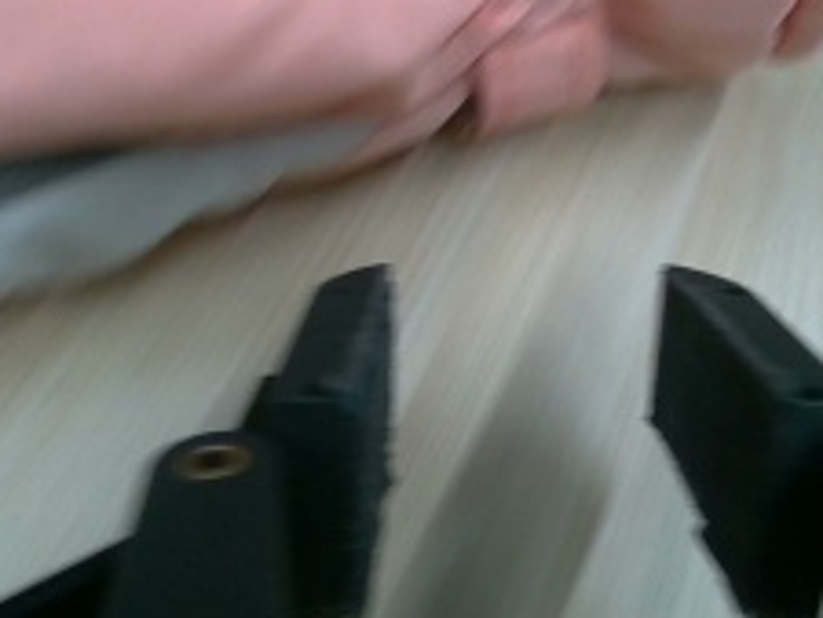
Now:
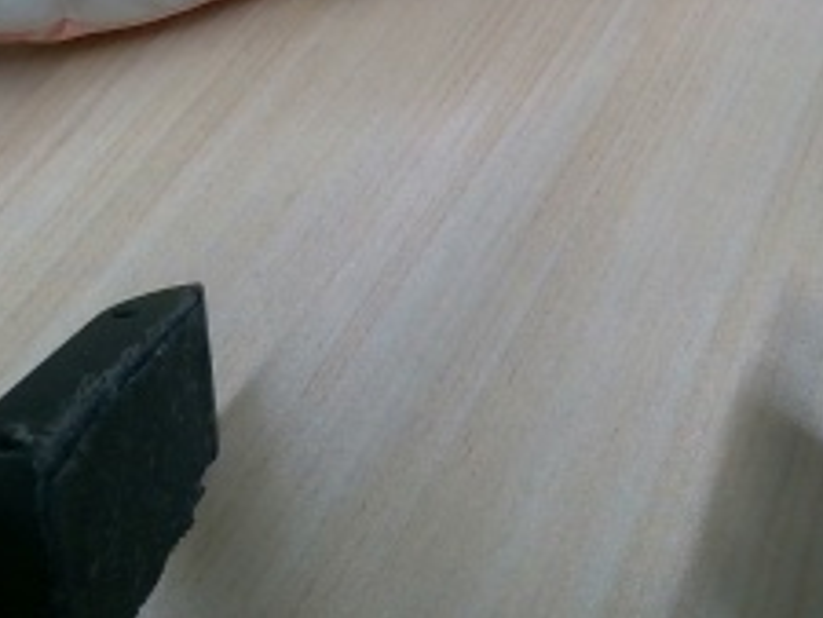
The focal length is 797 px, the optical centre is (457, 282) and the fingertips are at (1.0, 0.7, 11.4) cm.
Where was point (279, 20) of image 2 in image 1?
[23, 338]
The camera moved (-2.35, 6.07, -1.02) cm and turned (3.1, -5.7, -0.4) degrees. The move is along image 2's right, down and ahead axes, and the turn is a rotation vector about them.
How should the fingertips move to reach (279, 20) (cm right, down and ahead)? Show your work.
In image 1: (23, 338)
Lens distortion: small
Without the rotation = (23, 338) rotated by (-3.1, 5.7, 0.4) degrees = (118, 375)
Shift in y = 375 - 20 = 355 px
Pixels from centre = 375 - 282 = 93 px
Depth = (focal length × move down - pixels from centre × move ahead) / shift = (797 × 6.07 - 93 × (-1.02)) / 355 = (4837.79 - (-94.86)) / 355 = 4932.65 / 355 = 13.9 cm
Right of the camera = (x - centre x) × depth / focal length = (279 - 457) × 13.9 / 797 = -3.1 cm
Down from the camera = (y - centre y) × depth / focal length = (20 - 282) × 13.9 / 797 = -4.6 cm
From the fingertips = (right, down, depth) - fingertips = (-3.1, -4.6, 13.9) - (1.0, 0.7, 11.4) = (-4.1, -5.3, 2.5) cm
Between the fingers? no
